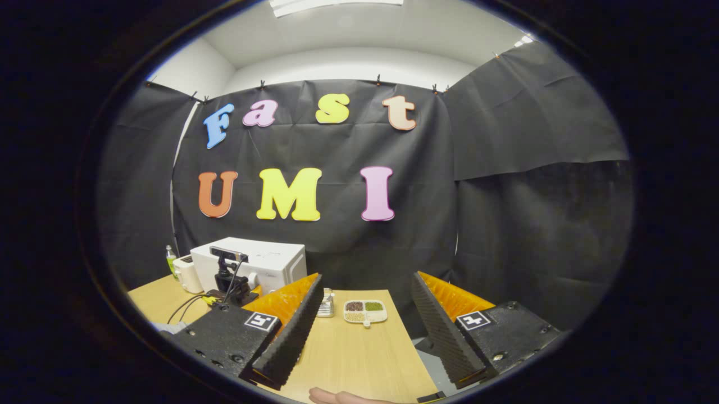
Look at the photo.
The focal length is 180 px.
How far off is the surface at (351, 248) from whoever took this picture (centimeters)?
87.0 centimeters
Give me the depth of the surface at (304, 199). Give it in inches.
34.6 inches
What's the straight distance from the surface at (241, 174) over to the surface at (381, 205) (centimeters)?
79.4 centimeters
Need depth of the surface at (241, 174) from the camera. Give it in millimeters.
841 millimeters
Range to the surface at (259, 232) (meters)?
0.858 meters
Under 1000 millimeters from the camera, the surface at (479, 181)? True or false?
true
